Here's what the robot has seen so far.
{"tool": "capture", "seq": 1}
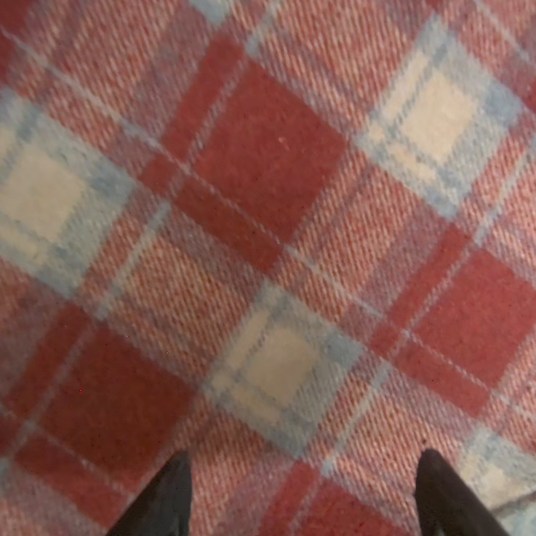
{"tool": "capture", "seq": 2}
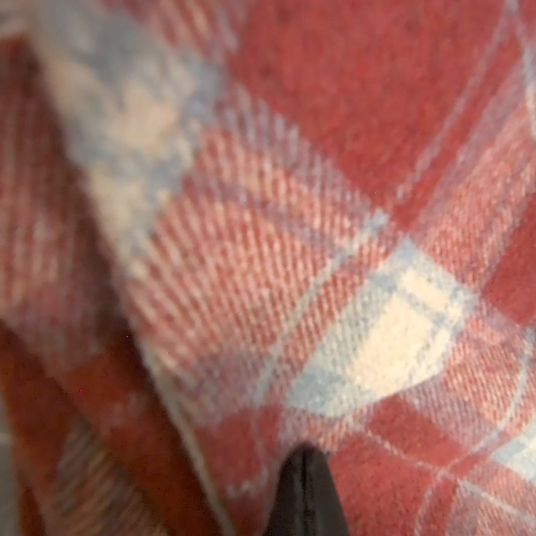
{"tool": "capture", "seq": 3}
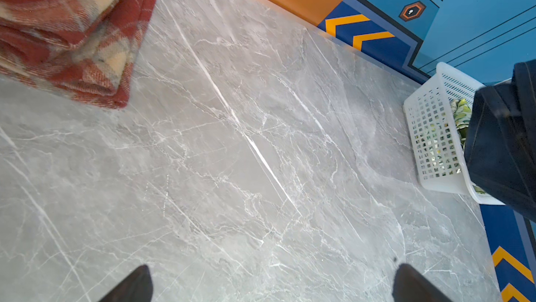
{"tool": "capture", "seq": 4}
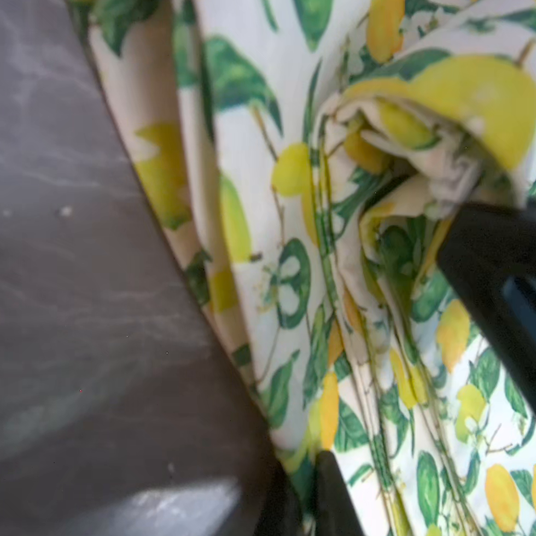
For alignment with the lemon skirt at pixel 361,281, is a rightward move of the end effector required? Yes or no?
yes
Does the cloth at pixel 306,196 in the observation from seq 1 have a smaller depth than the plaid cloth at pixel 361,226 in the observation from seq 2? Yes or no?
no
